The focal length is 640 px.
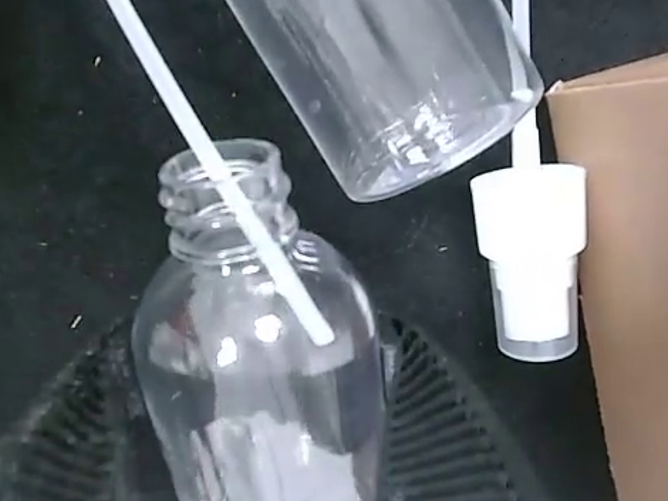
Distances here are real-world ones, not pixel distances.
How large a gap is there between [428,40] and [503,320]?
0.063 meters

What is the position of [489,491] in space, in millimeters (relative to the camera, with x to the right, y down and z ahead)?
(21, 32, 88)

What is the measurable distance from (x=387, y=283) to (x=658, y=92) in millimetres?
67

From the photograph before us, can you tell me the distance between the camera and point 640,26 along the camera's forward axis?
14.9cm

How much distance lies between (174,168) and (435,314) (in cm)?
7.4

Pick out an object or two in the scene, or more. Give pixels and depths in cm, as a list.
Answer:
- dip tube [205, 162]: 10.9 cm
- held bottle [262, 433]: 11.3 cm

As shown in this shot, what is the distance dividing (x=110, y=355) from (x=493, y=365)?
0.299 feet

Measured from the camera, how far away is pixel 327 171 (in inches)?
5.72

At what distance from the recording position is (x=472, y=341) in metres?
0.158

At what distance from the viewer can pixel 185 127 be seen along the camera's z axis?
0.456 feet

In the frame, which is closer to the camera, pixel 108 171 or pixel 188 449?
pixel 188 449

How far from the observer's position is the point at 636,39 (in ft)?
0.490

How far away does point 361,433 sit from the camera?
11.8cm

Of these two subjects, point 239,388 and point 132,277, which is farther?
point 132,277

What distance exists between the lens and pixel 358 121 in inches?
5.00

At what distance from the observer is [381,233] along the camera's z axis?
0.491 ft

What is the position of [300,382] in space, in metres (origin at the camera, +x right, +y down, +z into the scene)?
(-0.006, 0.023, 0.112)

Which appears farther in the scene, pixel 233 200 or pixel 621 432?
pixel 621 432
